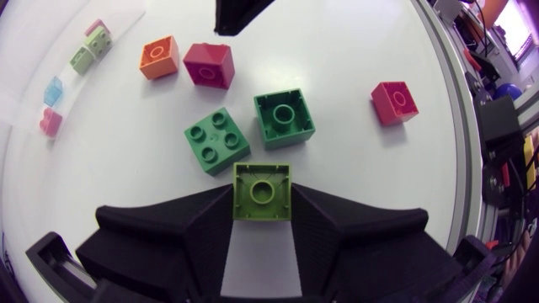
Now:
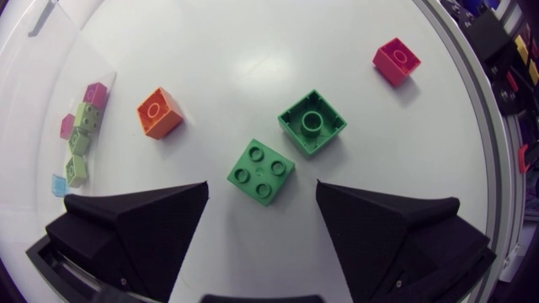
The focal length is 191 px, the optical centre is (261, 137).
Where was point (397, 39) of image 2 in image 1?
[403, 83]
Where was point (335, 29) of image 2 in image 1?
[350, 53]
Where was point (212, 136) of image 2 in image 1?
[193, 95]
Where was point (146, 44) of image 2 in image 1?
out of view
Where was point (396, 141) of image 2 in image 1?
[362, 175]
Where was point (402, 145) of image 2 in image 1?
[367, 181]
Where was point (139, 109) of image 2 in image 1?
[145, 46]
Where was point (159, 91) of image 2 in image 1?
[169, 38]
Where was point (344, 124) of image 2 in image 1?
[312, 129]
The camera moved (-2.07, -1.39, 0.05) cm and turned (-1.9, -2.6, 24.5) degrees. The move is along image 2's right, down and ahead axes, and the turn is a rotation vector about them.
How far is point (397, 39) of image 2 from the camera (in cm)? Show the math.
In image 1: (403, 83)
Lens distortion: too large to triangulate
Depth by eye ≈ 12.0 cm
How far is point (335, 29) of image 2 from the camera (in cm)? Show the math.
In image 1: (350, 53)
Lens distortion: too large to triangulate
Depth by eye ≈ 15.7 cm
